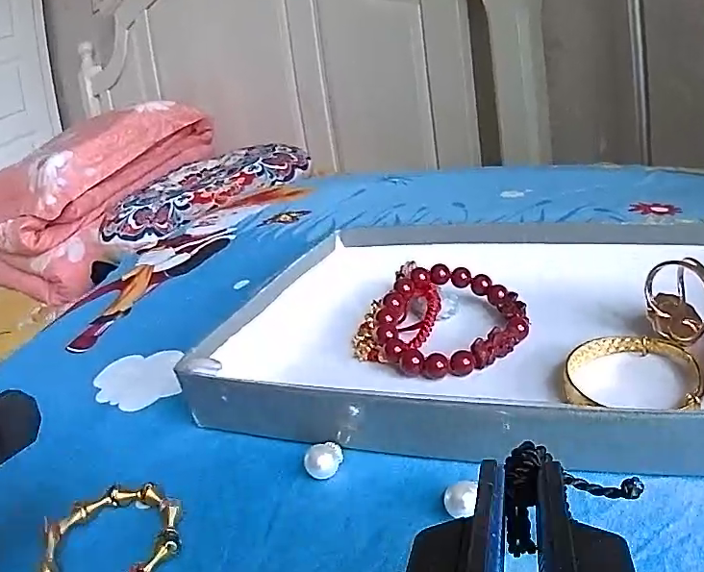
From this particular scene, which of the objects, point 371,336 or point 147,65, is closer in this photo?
point 371,336

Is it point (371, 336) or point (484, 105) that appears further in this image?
point (484, 105)

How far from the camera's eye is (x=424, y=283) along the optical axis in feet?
1.03

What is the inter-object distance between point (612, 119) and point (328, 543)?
822 millimetres

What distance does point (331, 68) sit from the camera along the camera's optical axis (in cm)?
108.9

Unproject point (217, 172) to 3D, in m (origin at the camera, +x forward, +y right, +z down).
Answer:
(0.921, -0.219, -0.178)

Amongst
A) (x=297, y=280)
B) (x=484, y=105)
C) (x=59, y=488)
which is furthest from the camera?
(x=484, y=105)

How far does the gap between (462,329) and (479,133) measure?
2.382ft

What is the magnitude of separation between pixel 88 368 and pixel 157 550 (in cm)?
20.6

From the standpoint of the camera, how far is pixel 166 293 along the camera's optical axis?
0.47m

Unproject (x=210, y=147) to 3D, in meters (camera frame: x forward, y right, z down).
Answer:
(1.391, -0.355, -0.331)

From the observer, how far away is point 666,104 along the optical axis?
29.75 inches

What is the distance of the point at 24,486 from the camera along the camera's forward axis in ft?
0.89

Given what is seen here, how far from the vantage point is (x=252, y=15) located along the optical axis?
1.17m

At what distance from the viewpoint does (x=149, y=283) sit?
19.76 inches

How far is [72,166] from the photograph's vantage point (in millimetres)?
1120

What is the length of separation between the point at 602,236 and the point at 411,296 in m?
0.12

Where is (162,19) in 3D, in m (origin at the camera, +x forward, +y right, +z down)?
(1.387, -0.531, -0.680)

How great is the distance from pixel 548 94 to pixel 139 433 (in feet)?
2.66

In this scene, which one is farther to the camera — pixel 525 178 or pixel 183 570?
pixel 525 178

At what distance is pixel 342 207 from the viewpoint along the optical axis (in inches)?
21.67

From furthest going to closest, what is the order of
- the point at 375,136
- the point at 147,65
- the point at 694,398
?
the point at 147,65
the point at 375,136
the point at 694,398

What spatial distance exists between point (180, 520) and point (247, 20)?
1.18 metres
